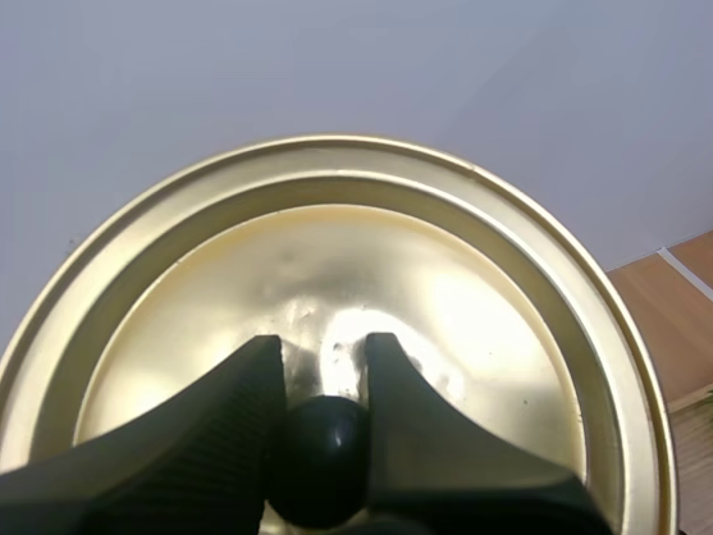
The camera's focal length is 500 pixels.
**Question:** Depth comparison between point (696,474) and point (517,311): which is farther?
**Answer:** Point (696,474).

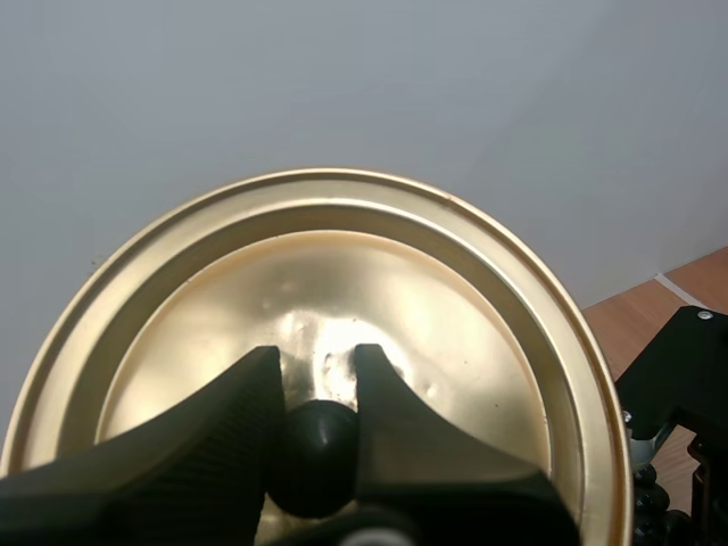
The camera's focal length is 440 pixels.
**Question:** Depth comparison between point (148,396) and point (639,288): which is farther?
**Answer:** Point (639,288).

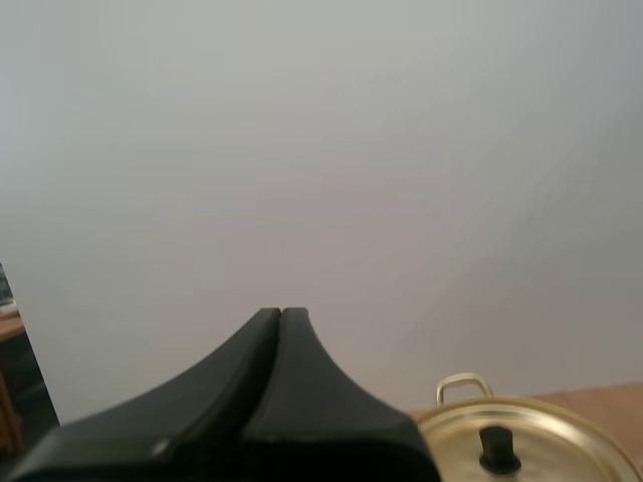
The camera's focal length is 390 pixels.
**Question:** Depth comparison between point (554,423) and point (435,150): which is farther?
**Answer:** Point (435,150).

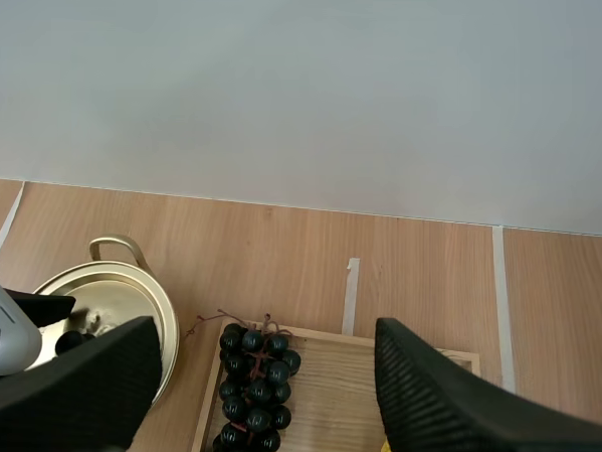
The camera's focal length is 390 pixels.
**Question:** Depth comparison between point (549,223) and point (525,74): which is farther?
**Answer:** Point (549,223).

